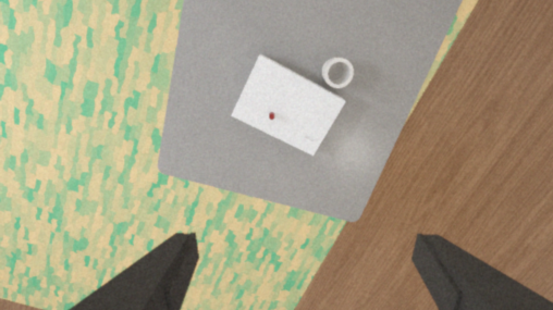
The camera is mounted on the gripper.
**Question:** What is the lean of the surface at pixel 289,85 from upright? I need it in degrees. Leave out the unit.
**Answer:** 90

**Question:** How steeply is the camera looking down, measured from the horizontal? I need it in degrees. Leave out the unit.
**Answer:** 69

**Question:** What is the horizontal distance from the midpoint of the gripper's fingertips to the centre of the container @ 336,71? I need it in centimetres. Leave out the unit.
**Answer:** 9.0

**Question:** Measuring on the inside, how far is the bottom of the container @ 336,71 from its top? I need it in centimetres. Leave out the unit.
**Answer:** 3.7

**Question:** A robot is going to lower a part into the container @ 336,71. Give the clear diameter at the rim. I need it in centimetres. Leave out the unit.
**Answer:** 3.2

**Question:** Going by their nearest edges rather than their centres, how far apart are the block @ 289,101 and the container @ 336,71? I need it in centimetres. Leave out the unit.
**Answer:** 0.9

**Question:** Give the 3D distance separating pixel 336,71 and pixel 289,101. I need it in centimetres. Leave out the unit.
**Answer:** 9.4

